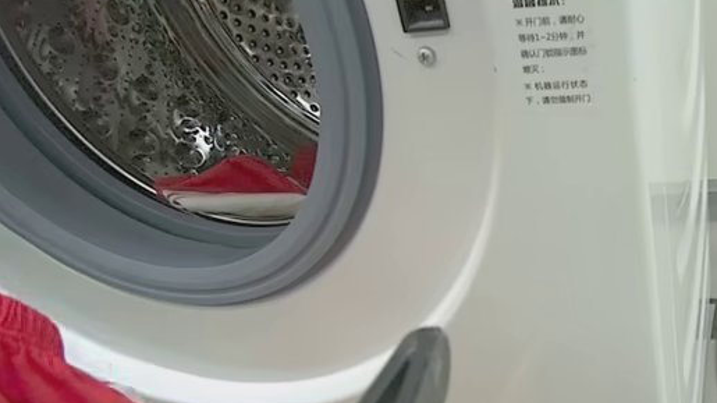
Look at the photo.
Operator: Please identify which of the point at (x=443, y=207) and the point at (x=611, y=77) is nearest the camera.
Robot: the point at (x=611, y=77)
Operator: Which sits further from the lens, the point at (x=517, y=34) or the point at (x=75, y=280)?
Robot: the point at (x=75, y=280)
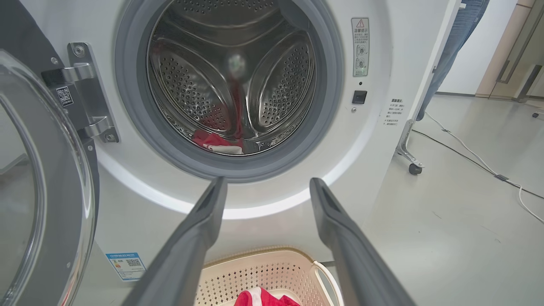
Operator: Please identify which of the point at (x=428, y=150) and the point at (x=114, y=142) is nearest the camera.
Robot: the point at (x=114, y=142)
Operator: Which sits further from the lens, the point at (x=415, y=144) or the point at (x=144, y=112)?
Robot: the point at (x=415, y=144)
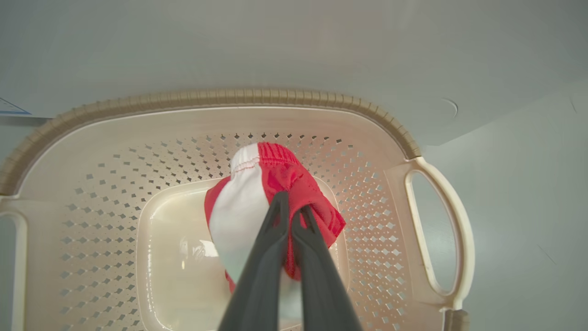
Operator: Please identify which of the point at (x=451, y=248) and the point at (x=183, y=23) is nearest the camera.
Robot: the point at (x=183, y=23)
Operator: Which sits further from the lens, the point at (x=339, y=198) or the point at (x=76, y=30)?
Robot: the point at (x=339, y=198)
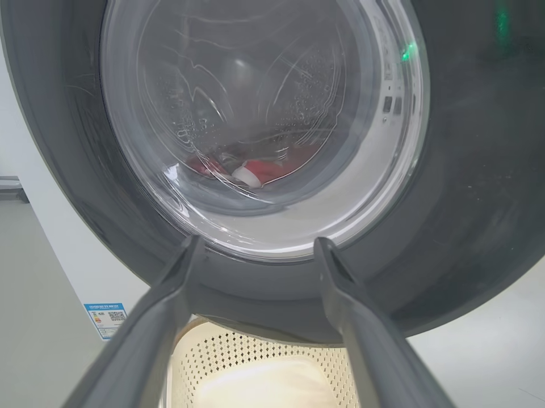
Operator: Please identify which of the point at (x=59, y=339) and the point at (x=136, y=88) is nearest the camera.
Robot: the point at (x=136, y=88)
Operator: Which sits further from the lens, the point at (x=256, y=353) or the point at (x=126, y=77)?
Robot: the point at (x=256, y=353)
